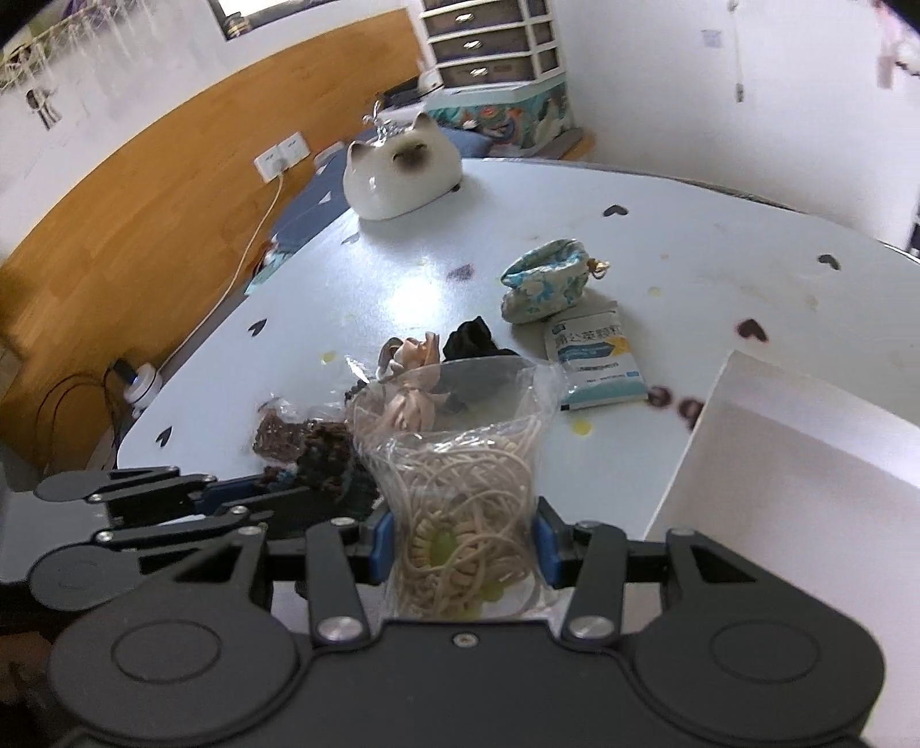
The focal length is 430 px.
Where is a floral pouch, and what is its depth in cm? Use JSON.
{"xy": [547, 281], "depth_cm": 31.2}
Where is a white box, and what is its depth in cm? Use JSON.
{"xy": [797, 473], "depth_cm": 21.8}
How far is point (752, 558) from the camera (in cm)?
20.0
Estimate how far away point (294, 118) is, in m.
0.974
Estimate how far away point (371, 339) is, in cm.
40.8
